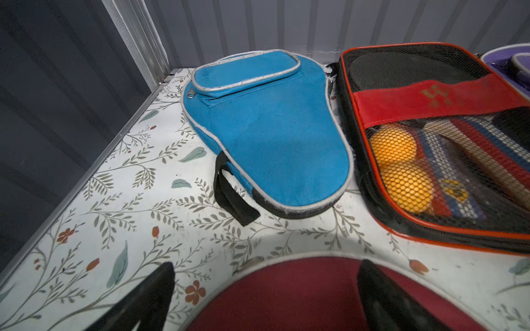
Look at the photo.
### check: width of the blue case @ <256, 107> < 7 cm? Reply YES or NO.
NO

